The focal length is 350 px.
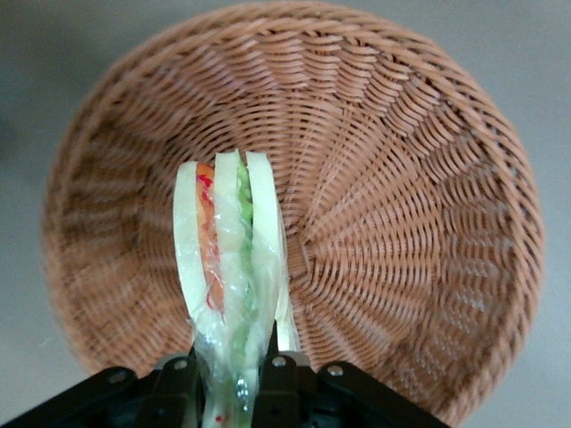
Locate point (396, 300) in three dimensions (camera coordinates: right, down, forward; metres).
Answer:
(0.076, 0.057, 0.240)

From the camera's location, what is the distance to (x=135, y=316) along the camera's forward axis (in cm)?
24.8

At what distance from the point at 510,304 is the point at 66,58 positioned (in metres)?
0.324

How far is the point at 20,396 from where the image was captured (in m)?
0.302

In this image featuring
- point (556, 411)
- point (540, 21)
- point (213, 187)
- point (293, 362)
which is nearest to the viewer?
point (293, 362)

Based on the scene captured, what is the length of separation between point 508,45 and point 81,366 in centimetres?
40.0

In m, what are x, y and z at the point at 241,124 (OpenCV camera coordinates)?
(-0.030, -0.062, 0.226)

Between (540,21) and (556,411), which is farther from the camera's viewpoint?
(556,411)

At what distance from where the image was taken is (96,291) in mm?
232

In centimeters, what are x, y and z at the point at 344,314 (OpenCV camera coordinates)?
(4.0, 6.8, 24.6)

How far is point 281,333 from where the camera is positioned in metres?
0.149

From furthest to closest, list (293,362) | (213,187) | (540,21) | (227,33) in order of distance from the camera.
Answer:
(540,21)
(227,33)
(213,187)
(293,362)

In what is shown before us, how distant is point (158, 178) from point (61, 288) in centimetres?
9.2

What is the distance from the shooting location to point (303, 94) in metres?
0.218

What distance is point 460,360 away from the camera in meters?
0.216

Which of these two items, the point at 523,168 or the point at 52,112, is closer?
the point at 523,168

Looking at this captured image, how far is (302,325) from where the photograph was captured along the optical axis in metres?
0.250

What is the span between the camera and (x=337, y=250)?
0.234 m

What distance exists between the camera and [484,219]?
20.3 cm

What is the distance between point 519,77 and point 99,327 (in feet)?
1.057

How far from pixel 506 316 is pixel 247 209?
0.530 ft

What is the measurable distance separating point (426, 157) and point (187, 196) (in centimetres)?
15.2
